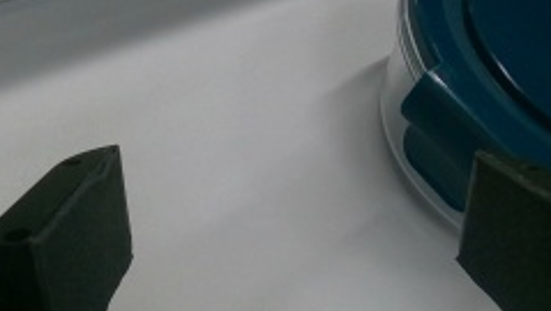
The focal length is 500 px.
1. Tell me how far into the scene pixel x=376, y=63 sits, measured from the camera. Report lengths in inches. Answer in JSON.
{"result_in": 10.0}
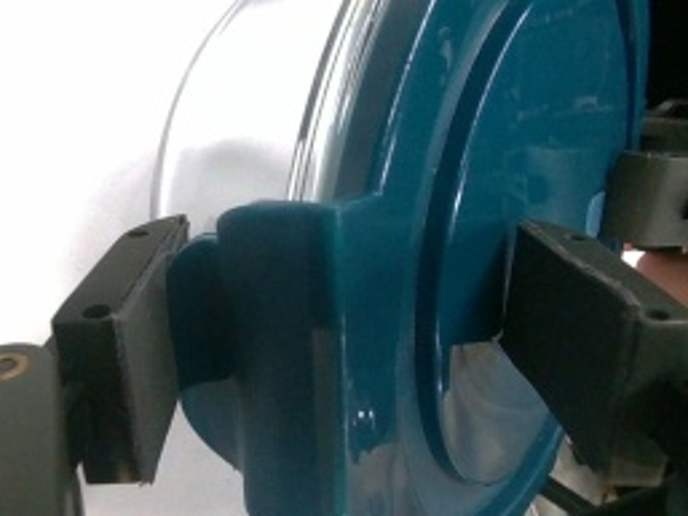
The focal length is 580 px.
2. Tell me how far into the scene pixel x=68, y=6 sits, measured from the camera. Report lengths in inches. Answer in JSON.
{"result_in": 6.0}
